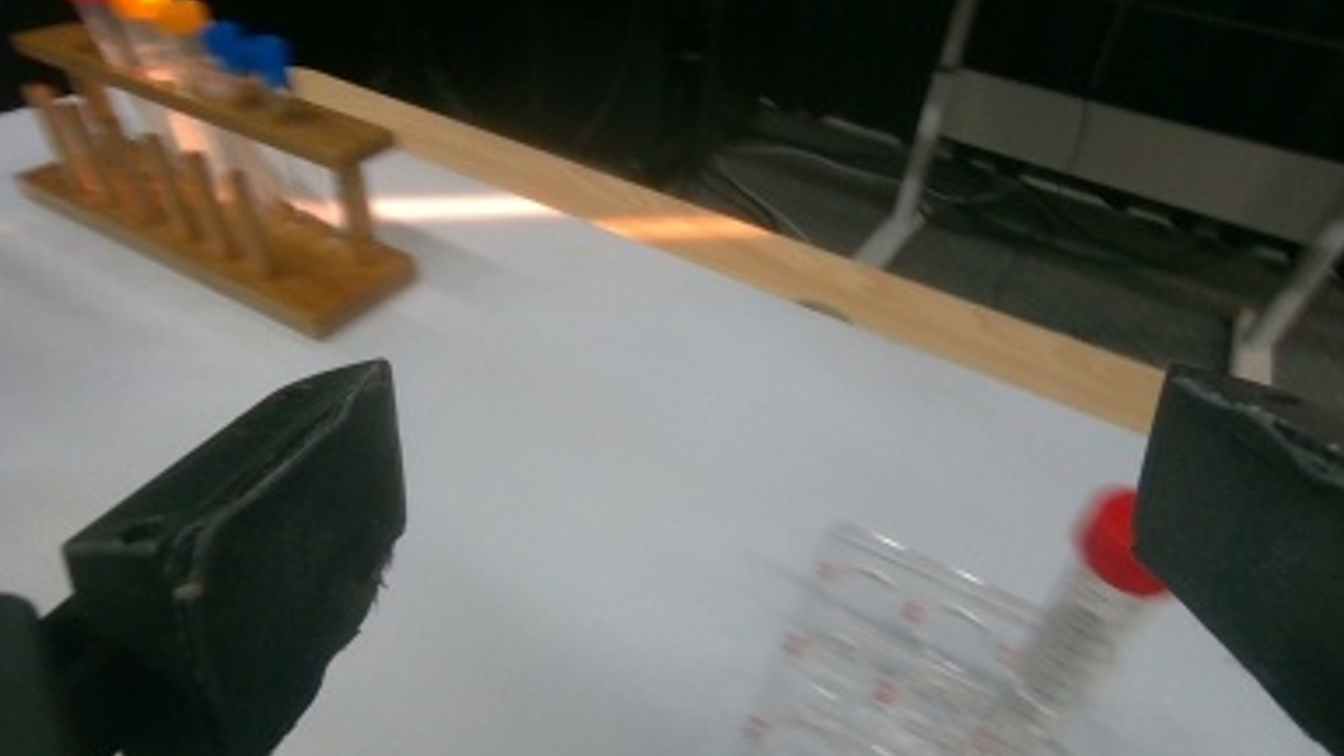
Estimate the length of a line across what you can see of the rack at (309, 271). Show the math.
True size ≈ 20.3 cm
Edges: (45, 125), (405, 252)
Apparent size = sqrt((405 - 45)^2 + (252 - 125)^2) = 382 px
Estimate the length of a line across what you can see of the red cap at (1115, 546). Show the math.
True size ≈ 2.0 cm
Edges: (1100, 496), (1129, 593)
Apparent size = sqrt((1129 - 1100)^2 + (593 - 496)^2) = 101 px
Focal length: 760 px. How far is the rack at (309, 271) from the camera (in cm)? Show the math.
Distance = focal length * true size / apparent size = 760 * 20.3 / 382 = 40.4 cm
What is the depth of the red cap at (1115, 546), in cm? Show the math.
Distance = focal length * true size / apparent size = 760 * 2.0 / 101 = 15.0 cm
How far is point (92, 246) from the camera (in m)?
0.41
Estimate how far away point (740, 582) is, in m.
0.28
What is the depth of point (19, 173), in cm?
43.3
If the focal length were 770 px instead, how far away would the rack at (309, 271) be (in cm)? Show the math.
Distance = focal length * true size / apparent size = 770 * 20.3 / 382 = 40.9 cm
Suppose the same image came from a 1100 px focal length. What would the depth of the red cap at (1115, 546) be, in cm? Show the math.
Distance = focal length * true size / apparent size = 1100 * 2.0 / 101 = 21.8 cm
